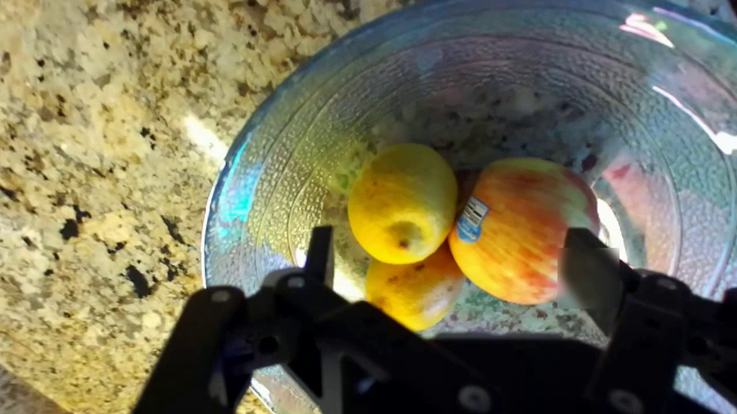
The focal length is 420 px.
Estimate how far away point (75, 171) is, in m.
0.311
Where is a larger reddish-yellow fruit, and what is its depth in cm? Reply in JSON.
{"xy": [533, 200], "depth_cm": 20.8}
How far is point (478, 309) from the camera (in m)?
0.327
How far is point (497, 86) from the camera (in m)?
0.255
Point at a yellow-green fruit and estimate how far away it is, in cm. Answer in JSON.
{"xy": [403, 196], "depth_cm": 21.1}
